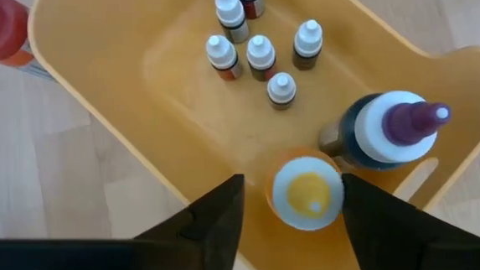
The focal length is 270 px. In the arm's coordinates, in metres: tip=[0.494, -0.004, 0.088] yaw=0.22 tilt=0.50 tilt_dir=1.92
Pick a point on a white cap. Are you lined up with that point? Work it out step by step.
White cap: at (307, 38)
Going straight down, the gripper lands at: (295, 185)
Error right in the picture ≈ 0.010 m
Error up in the picture ≈ 0.086 m
Picture right, in the arm's axes = (cos(yaw), sin(yaw)) = (cos(0.22), sin(0.22)) = (0.976, 0.218)
Picture up, in the arm's axes = (-sin(yaw), cos(yaw)) = (-0.218, 0.976)
Move = error right × picture right + error up × picture up = 0.010 × (0.976, 0.218) + 0.086 × (-0.218, 0.976) = (-0.009, 0.086) m
Target = tip + move = (0.494, -0.004) + (-0.009, 0.086) = (0.485, 0.082) m
Distance to move = √((-0.009)² + 0.086²) = 0.086 m
Lined up (within 0.02 m)? 0.086 ≥ 0.02, so no
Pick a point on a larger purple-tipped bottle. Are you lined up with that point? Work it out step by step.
Larger purple-tipped bottle: at (382, 135)
Going straight down, the gripper lands at: (295, 185)
Error right in the picture ≈ 0.033 m
Error up in the picture ≈ 0.018 m
Picture right, in the arm's axes = (cos(yaw), sin(yaw)) = (cos(0.22), sin(0.22)) = (0.976, 0.218)
Picture up, in the arm's axes = (-sin(yaw), cos(yaw)) = (-0.218, 0.976)
Move = error right × picture right + error up × picture up = 0.033 × (0.976, 0.218) + 0.018 × (-0.218, 0.976) = (0.028, 0.025) m
Target = tip + move = (0.494, -0.004) + (0.028, 0.025) = (0.522, 0.021) m
Distance to move = √(0.028² + 0.025²) = 0.038 m
Lined up (within 0.02 m)? 0.038 ≥ 0.02, so no
